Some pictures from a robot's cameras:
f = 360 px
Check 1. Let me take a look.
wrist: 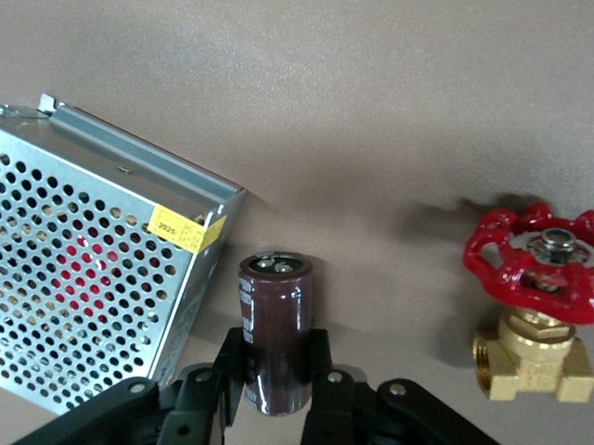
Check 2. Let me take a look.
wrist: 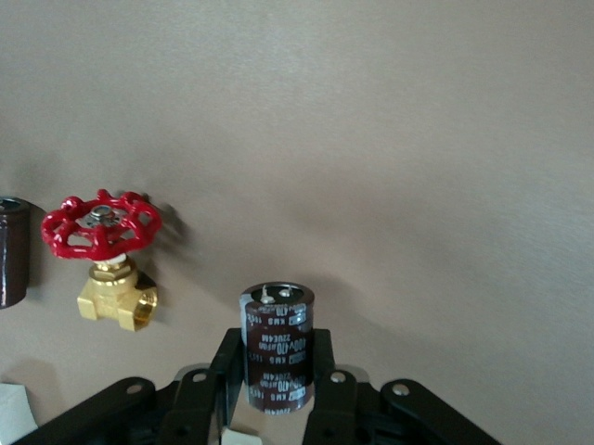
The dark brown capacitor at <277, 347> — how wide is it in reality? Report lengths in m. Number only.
0.028
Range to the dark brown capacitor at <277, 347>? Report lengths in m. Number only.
0.141
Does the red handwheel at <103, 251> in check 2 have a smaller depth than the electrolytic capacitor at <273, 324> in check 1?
no
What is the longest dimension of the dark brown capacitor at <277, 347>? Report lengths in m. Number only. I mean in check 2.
0.054
